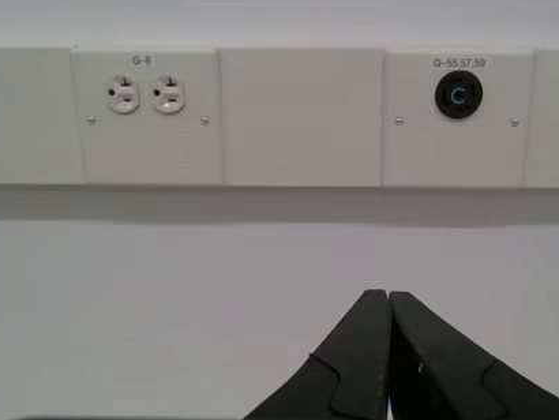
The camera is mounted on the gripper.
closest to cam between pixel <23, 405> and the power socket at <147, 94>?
the power socket at <147, 94>
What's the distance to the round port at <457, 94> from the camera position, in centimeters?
44.4 cm
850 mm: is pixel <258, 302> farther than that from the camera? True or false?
false
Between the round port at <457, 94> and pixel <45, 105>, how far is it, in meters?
0.359 m
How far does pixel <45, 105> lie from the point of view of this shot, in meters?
0.488 m
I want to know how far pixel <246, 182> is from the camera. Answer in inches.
19.3 in
